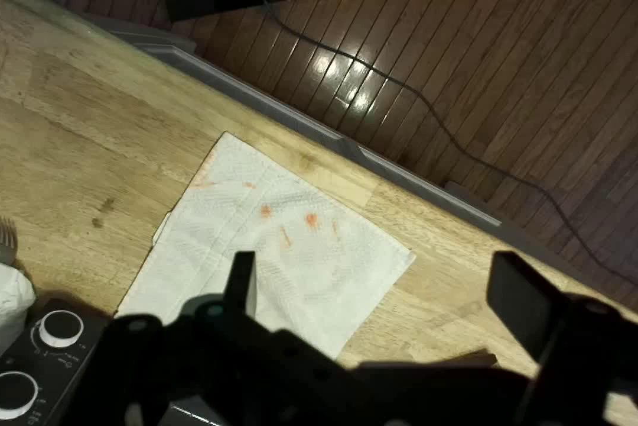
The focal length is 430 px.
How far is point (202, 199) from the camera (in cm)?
49.9
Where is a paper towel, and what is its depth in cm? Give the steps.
Location: (332, 262)
Edge pixels: (166, 219), (351, 336)
Apparent size = √((351 − 166)² + (336 − 219)²) = 219 px
True size ≈ 27.8 cm
Distance from the camera = focal length × true size / apparent size = 430 × 27.8 / 219 = 54.6 cm
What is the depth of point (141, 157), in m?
0.483
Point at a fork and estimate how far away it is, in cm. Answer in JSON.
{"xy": [2, 247], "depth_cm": 51.8}
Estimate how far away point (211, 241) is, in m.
0.517
